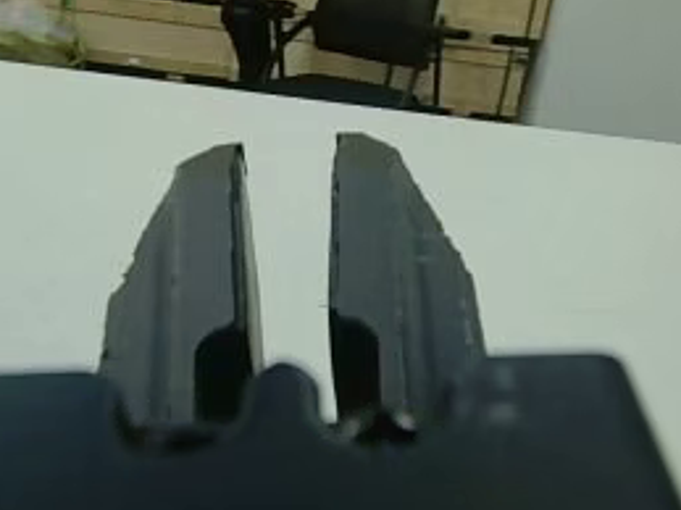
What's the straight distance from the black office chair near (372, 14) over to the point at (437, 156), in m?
Approximately 1.95 metres.
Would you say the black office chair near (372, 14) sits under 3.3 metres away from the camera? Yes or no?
Yes.
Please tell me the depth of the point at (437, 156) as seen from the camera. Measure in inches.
Approximately 22 inches.
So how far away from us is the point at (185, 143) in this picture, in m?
Approximately 0.51 metres.
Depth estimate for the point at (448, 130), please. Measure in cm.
Approximately 65 centimetres.
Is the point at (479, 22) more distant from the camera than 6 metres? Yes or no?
No.
